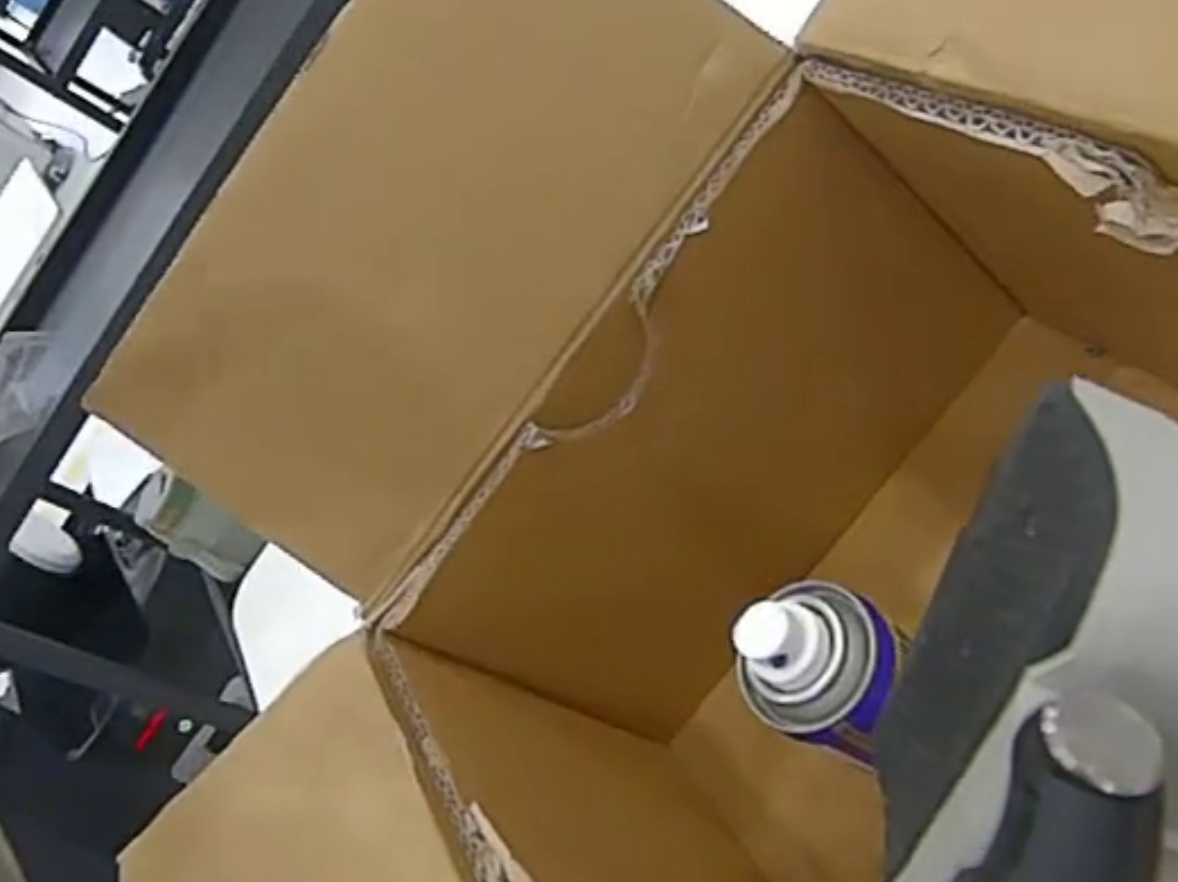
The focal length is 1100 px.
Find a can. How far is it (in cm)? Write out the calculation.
Position in the image: (813, 659)
Endpoints: (790, 738), (832, 585)
Apparent size = sqrt((832 - 790)^2 + (738 - 585)^2) = 159 px
True size ≈ 4.3 cm
Distance from the camera = focal length * true size / apparent size = 1100 * 4.3 / 159 = 29.7 cm
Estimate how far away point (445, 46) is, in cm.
33.9
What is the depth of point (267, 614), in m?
0.76
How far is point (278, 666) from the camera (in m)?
0.72
